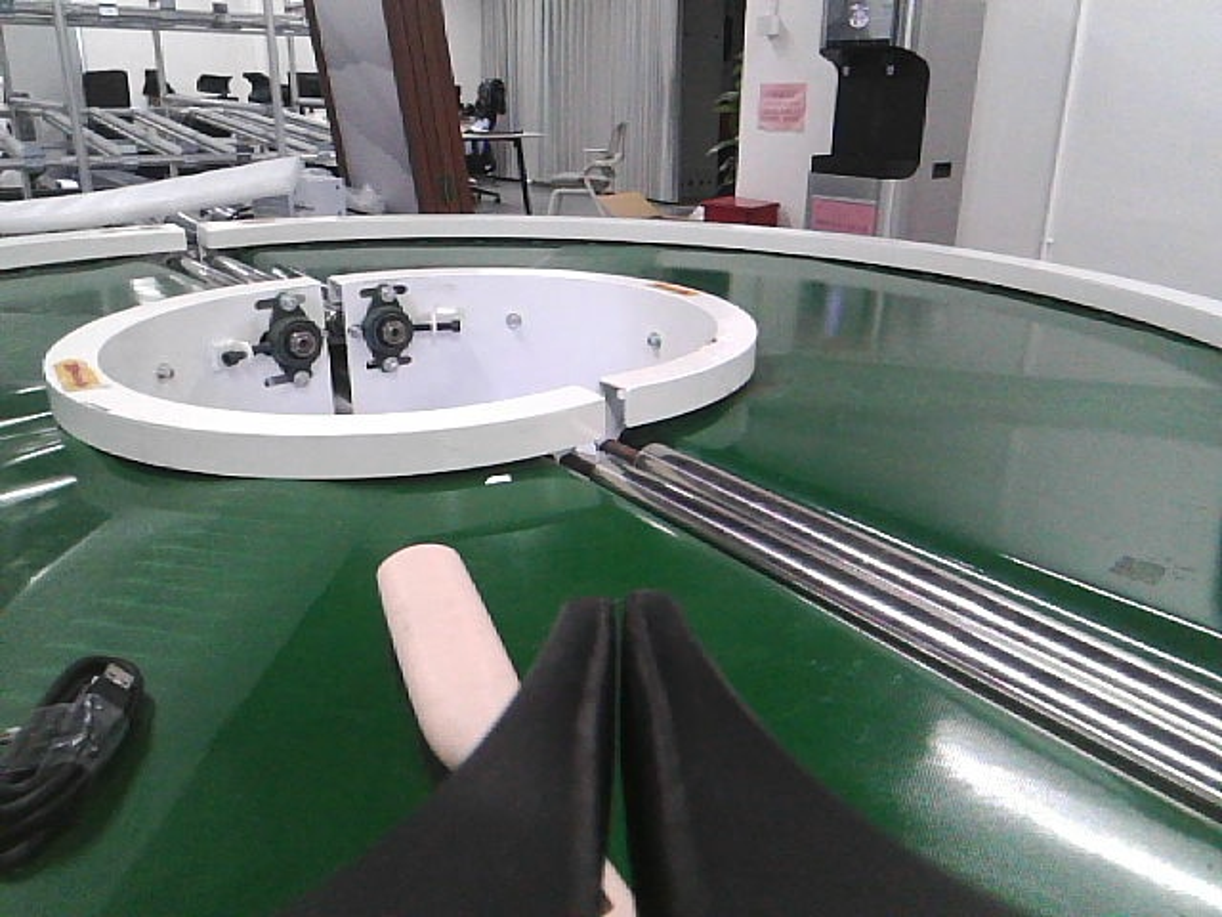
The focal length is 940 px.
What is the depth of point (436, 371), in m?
1.186
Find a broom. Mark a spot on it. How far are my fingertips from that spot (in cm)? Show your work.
Where the fingertips would meet: pixel (609, 662), depth: about 12.0 cm
Broom: pixel (445, 648), depth: about 35.8 cm
Forward = object depth - fingertip depth = 35.8 - 12.0 = 23.8 cm
Right of the fingertips: about -6.2 cm
Down from the fingertips: about 5.4 cm
Straight-line distance = sqrt(forward^2 + right^2 + down^2) = sqrt(23.8^2 + (-6.2)^2 + 5.4^2) = 25.2 cm
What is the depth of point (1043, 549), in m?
0.574
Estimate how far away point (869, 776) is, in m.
0.377
